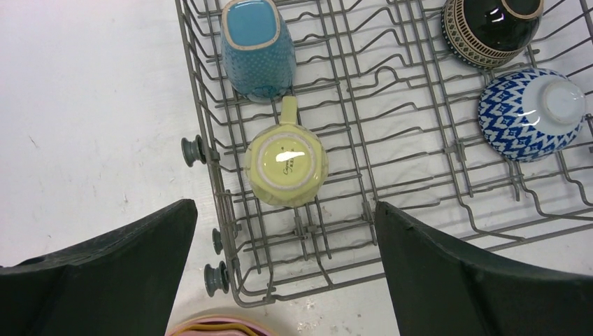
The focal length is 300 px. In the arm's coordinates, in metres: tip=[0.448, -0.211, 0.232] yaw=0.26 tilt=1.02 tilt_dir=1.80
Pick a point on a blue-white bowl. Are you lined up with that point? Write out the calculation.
Blue-white bowl: pixel (532, 108)
Spot straight below the gripper: (282, 208)
Offset right in the picture ≈ 0.272 m
Offset up in the picture ≈ 0.111 m
Picture right, in the arm's axes = (cos(yaw), sin(yaw)) = (cos(0.26), sin(0.26)) = (0.966, 0.257)
Picture up, in the arm's axes = (-sin(yaw), cos(yaw)) = (-0.257, 0.966)
Move = offset right × picture right + offset up × picture up = 0.272 × (0.966, 0.257) + 0.111 × (-0.257, 0.966) = (0.234, 0.177) m
New position = tip + move = (0.448, -0.211) + (0.234, 0.177) = (0.682, -0.034) m
Length of the move = √(0.234² + 0.177²) = 0.293 m
Lined up (within 0.02 m)? 0.293 ≥ 0.02, so no
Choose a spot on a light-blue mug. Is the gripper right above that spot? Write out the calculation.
Light-blue mug: pixel (258, 47)
Spot straight below the gripper: (282, 208)
Offset right in the picture ≈ -0.023 m
Offset up in the picture ≈ 0.139 m
Picture right, in the arm's axes = (cos(yaw), sin(yaw)) = (cos(0.26), sin(0.26)) = (0.966, 0.257)
Picture up, in the arm's axes = (-sin(yaw), cos(yaw)) = (-0.257, 0.966)
Move = offset right × picture right + offset up × picture up = -0.023 × (0.966, 0.257) + 0.139 × (-0.257, 0.966) = (-0.058, 0.128) m
New position = tip + move = (0.448, -0.211) + (-0.058, 0.128) = (0.390, -0.083) m
Length of the move = √((-0.058)² + 0.128²) = 0.141 m
Lined up (within 0.02 m)? 0.141 ≥ 0.02, so no
